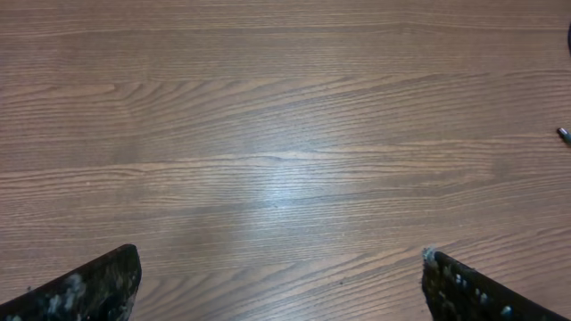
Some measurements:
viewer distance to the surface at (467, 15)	21.4 in.
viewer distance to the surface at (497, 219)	18.5 in.
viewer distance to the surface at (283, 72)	18.5 in.
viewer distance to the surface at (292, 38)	19.1 in.
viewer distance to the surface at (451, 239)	17.9 in.
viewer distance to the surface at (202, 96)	17.5 in.
